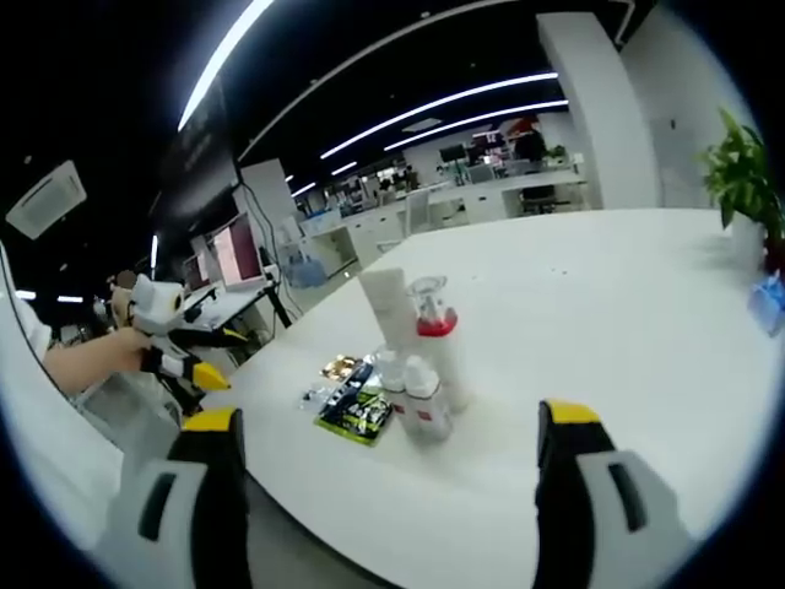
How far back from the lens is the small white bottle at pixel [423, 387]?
The depth is 8.9 in.
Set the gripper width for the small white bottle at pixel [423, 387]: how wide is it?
Approximately 1.3 in.
